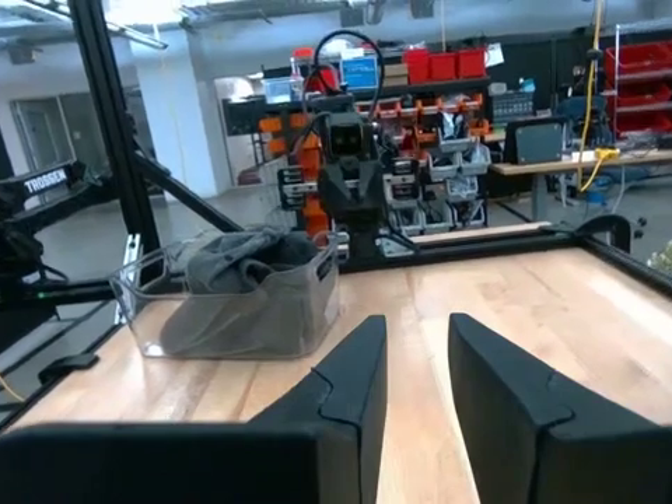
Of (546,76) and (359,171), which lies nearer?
(359,171)

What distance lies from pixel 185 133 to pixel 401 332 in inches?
197.69

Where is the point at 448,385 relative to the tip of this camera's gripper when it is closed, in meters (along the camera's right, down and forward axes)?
(0.087, 0.106, 0.309)

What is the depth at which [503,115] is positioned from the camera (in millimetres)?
4501

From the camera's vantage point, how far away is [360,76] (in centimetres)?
220.6

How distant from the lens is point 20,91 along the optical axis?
180.57 inches

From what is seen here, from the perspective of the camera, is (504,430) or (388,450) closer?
(504,430)

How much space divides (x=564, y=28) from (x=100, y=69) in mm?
5097

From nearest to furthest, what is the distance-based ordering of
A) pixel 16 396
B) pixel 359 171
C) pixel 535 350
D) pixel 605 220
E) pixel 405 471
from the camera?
pixel 405 471 → pixel 535 350 → pixel 359 171 → pixel 605 220 → pixel 16 396

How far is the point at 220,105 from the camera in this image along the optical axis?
497.3cm

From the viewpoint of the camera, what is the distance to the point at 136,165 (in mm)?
740

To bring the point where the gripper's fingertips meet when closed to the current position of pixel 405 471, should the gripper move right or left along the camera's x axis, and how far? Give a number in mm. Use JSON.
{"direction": "right", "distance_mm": 32}

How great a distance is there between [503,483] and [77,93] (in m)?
5.406

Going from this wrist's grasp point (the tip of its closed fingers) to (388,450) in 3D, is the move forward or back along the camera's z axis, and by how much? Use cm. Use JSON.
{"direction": "forward", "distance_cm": 24.1}

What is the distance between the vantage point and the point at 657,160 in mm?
2143

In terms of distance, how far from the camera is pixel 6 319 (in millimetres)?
3034

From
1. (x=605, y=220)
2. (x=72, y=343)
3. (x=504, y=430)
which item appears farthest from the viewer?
(x=72, y=343)

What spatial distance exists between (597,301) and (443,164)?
5.932 feet

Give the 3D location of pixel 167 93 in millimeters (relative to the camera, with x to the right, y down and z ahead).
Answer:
(-1791, -1698, 4983)

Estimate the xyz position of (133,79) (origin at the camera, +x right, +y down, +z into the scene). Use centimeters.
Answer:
(-214.0, -183.9, 497.9)

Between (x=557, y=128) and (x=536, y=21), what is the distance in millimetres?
3076

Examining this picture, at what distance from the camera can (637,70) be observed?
4.154 metres

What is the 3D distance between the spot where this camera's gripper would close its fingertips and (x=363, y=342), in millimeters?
26

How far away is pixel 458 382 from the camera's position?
3.65 inches

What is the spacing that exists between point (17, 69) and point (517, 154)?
475.6 cm

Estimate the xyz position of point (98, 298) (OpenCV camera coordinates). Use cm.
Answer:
(-43.0, 8.6, 85.5)

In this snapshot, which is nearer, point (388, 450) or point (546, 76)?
point (388, 450)
